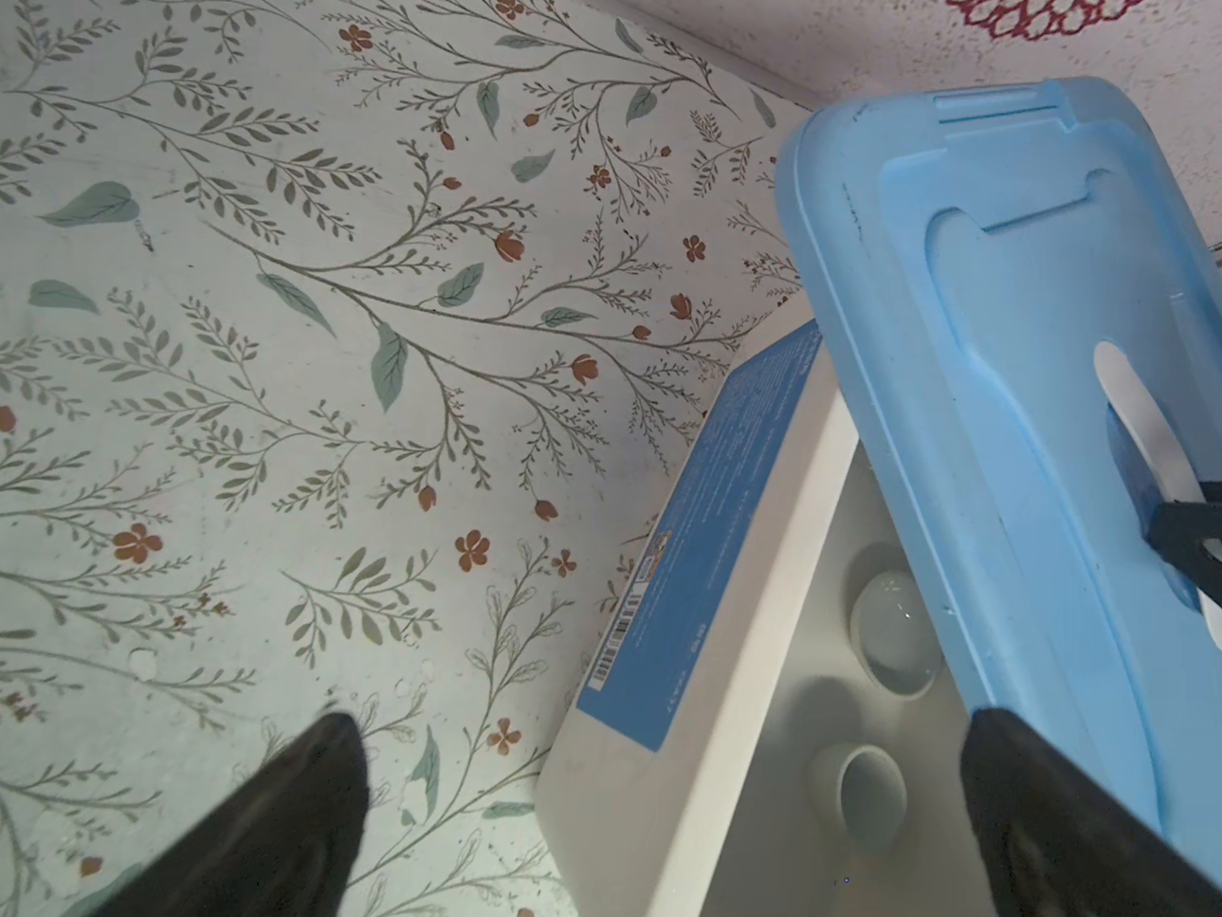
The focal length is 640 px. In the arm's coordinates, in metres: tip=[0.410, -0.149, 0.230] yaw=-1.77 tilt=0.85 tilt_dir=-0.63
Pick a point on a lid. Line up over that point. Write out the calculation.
Lid: pixel (988, 223)
Spot straight below the gripper: (449, 640)
Error right in the image ≈ 0.146 m
Error up in the image ≈ 0.137 m
Image right, in the arm's axes = (cos(yaw), sin(yaw)) = (cos(-1.77), sin(-1.77)) = (-0.198, -0.980)
Image up, in the arm's axes = (-sin(yaw), cos(yaw)) = (0.980, -0.198)
Move = error right × image right + error up × image up = 0.146 × (-0.198, -0.980) + 0.137 × (0.980, -0.198) = (0.105, -0.170) m
Goal = tip + move = (0.410, -0.149) + (0.105, -0.170) = (0.515, -0.319) m
Distance to move = √(0.105² + (-0.170)²) = 0.200 m
Lined up to begin with (within 0.02 m)? 0.200 ≥ 0.02, so no
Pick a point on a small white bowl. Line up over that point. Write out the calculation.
Small white bowl: pixel (906, 673)
Spot straight below the gripper: (449, 640)
Error right in the image ≈ 0.267 m
Error up in the image ≈ -0.030 m
Image right, in the arm's axes = (cos(yaw), sin(yaw)) = (cos(-1.77), sin(-1.77)) = (-0.198, -0.980)
Image up, in the arm's axes = (-sin(yaw), cos(yaw)) = (0.980, -0.198)
Move = error right × image right + error up × image up = 0.267 × (-0.198, -0.980) + (-0.030) × (0.980, -0.198) = (-0.082, -0.256) m
Goal = tip + move = (0.410, -0.149) + (-0.082, -0.256) = (0.328, -0.405) m
Distance to move = √((-0.082)² + (-0.256)²) = 0.269 m
Lined up to begin with (within 0.02 m)? 0.269 ≥ 0.02, so no
